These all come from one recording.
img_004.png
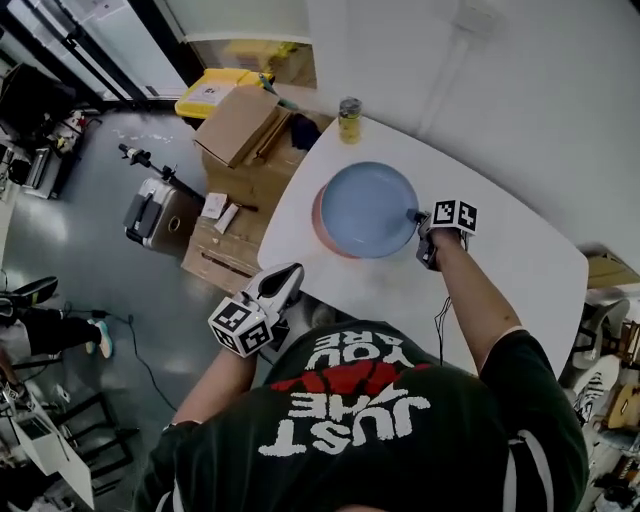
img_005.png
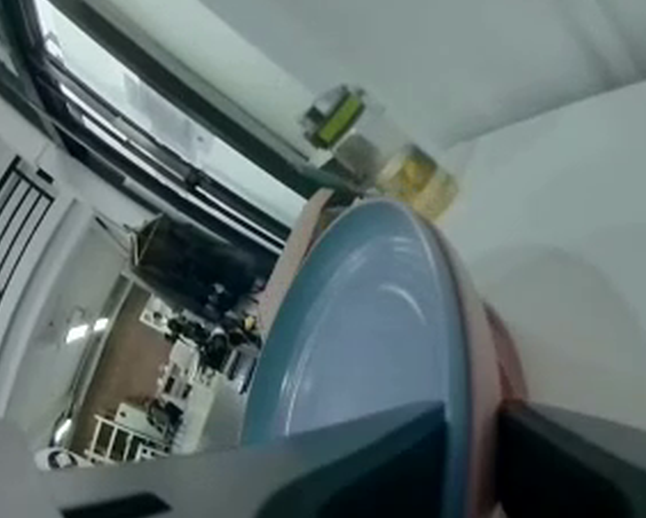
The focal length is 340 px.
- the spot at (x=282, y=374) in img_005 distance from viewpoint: 264 mm
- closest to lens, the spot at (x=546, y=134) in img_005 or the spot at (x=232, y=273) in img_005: the spot at (x=546, y=134) in img_005
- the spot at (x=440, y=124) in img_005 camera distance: 434 mm
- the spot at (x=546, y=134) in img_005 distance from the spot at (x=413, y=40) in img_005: 191 mm
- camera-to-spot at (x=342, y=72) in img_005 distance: 441 mm
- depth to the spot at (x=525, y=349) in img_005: 183 mm
